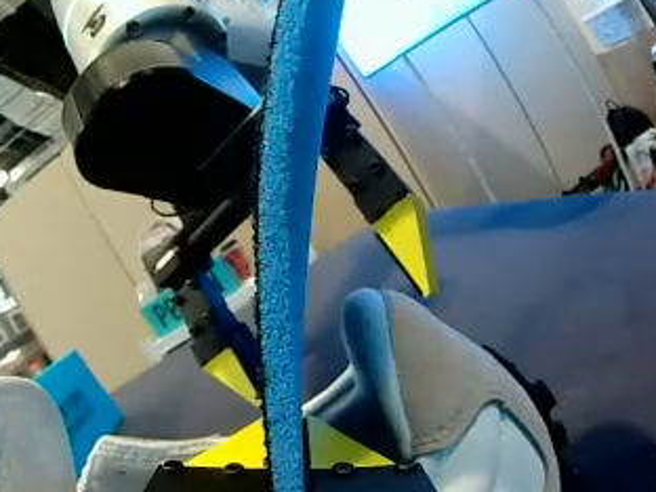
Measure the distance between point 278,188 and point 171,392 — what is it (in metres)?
0.67

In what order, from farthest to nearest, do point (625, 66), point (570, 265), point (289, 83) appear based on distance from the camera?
point (625, 66), point (570, 265), point (289, 83)

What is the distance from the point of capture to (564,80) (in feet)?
7.46

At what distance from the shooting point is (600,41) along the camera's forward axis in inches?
87.20

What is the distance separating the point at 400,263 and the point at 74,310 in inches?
101.22

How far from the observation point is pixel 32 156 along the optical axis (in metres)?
6.26

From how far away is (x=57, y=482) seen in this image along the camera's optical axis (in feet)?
0.37

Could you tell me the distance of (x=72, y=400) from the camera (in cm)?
52.3

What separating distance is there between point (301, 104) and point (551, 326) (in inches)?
10.09

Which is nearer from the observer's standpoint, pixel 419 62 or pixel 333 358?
pixel 333 358

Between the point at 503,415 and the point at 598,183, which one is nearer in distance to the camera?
the point at 503,415

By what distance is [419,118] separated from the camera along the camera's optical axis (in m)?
2.19

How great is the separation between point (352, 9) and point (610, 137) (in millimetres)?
1312

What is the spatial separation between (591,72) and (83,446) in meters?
3.00

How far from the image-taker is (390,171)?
0.18 m

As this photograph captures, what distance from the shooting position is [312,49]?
61mm

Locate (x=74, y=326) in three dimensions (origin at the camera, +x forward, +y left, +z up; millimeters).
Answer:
(2251, 1461, -472)

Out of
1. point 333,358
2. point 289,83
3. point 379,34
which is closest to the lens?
point 289,83

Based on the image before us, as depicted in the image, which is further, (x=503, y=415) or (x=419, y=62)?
(x=419, y=62)

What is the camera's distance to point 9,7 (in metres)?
3.72

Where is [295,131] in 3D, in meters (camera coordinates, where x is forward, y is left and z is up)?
(0.063, 0.005, 0.017)

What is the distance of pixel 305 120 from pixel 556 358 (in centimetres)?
22.8

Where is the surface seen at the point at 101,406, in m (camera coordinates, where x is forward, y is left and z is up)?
(0.594, 0.347, -0.251)
